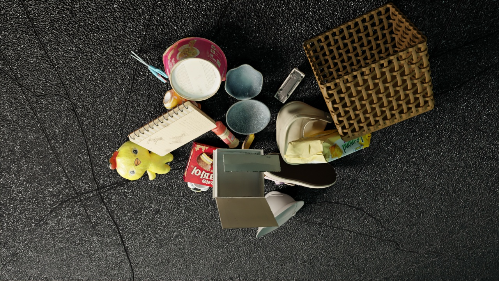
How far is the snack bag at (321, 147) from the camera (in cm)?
106.9
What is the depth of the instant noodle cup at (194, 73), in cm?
98.9
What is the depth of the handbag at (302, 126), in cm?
117.6
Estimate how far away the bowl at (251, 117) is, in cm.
111.1
